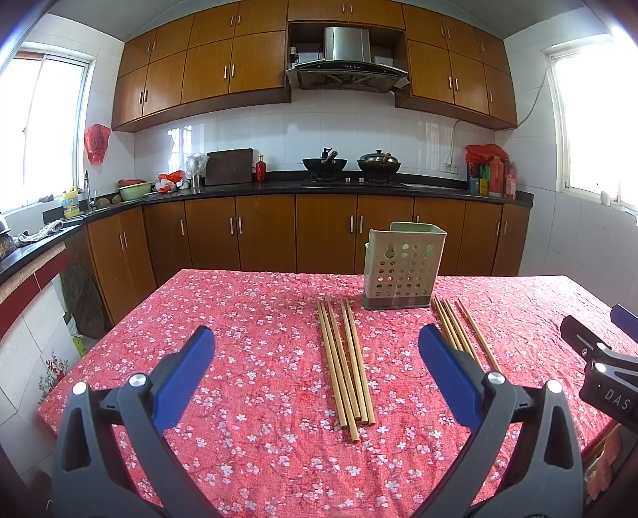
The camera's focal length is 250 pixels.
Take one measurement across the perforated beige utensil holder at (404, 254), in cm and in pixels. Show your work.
Physical size ≈ 15.6 cm
Edge pixels: (401, 308), (407, 222)
Size in pixels = sqrt((407 - 401)^2 + (308 - 222)^2) = 86 px
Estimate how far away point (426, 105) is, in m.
1.56
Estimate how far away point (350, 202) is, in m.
1.48
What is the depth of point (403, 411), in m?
0.22
